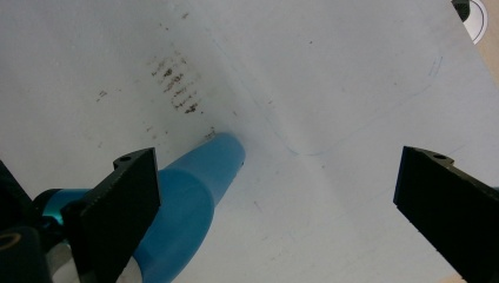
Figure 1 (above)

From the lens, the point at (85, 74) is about 28.4 cm away.
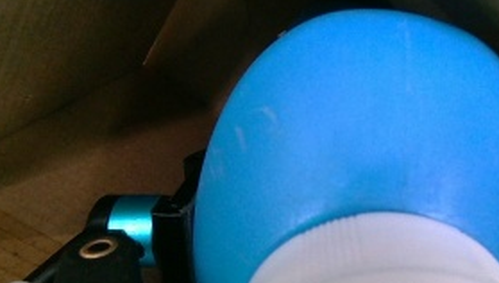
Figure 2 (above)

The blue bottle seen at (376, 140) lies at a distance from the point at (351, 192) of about 1.0 cm.
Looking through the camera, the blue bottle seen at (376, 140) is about 6.4 cm away.
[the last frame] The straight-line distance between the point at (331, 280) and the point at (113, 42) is 12.5 cm.
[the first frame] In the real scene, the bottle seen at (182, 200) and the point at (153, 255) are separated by 2.9 cm, point to point.
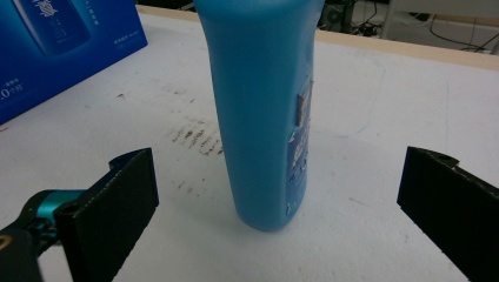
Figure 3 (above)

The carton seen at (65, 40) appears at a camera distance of 33.7 cm.
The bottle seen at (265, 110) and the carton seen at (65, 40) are 35.7 cm apart.
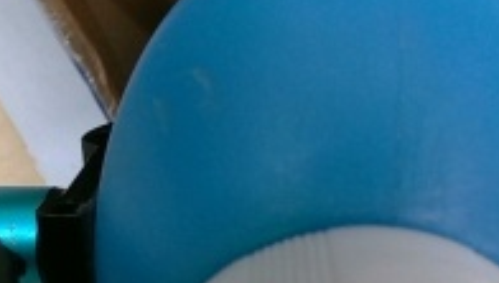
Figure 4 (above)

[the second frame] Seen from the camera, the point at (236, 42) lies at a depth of 21.0 cm.
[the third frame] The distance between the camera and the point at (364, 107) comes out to 28.6 cm.
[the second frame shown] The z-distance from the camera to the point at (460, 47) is 6.6 cm.
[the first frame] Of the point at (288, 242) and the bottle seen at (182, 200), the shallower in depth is the bottle seen at (182, 200).
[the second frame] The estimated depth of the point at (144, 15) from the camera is 16.6 cm.
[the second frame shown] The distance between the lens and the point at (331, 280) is 5.3 cm.
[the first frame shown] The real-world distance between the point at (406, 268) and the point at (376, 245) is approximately 4.4 cm.
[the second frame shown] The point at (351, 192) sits 6.4 cm from the camera.
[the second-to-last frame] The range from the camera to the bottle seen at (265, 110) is 11.5 cm.
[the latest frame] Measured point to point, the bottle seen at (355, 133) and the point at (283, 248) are 1.8 cm apart.
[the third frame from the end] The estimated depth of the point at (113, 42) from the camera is 14.8 cm.
